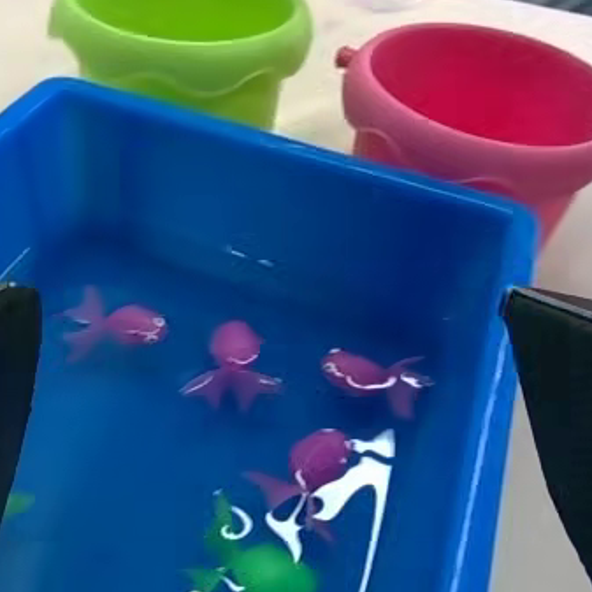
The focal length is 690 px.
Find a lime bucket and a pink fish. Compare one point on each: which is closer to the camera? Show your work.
Lime bucket: pixel (190, 2), depth ~ 36.0 cm
Pink fish: pixel (234, 345), depth ~ 26.4 cm
Comparison: 26.4 < 36.0
Answer: pink fish
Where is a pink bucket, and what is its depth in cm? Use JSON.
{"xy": [483, 108], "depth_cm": 33.4}
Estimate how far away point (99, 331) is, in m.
0.269
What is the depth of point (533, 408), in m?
0.091
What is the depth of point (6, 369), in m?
0.082
